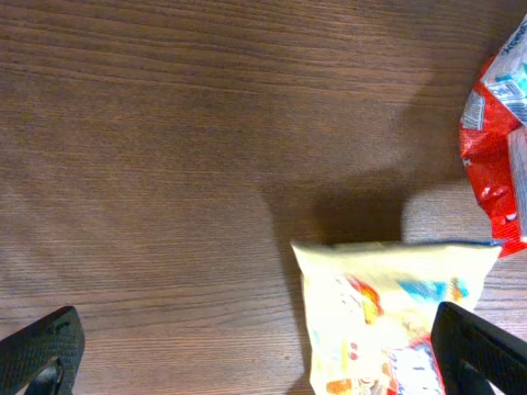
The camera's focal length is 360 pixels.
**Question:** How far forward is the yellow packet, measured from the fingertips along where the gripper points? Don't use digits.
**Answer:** four inches

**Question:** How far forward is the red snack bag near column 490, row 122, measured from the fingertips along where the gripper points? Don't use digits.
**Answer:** six inches

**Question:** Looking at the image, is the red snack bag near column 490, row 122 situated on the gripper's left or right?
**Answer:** right

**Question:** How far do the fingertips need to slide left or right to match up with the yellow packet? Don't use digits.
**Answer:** right by three inches

